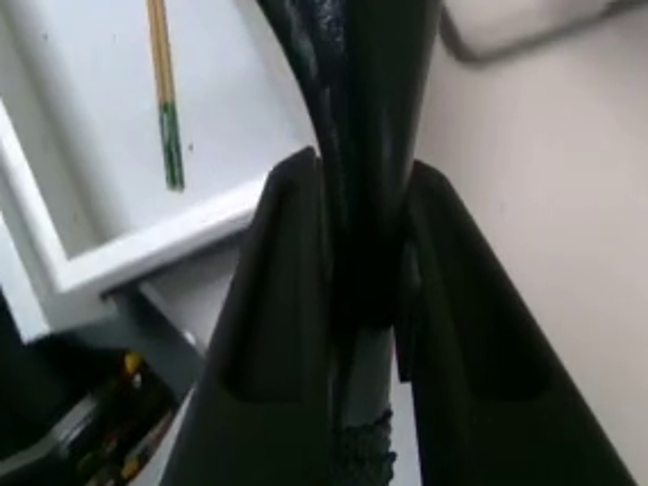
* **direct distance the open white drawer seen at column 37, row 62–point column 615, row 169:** 0.533 meters
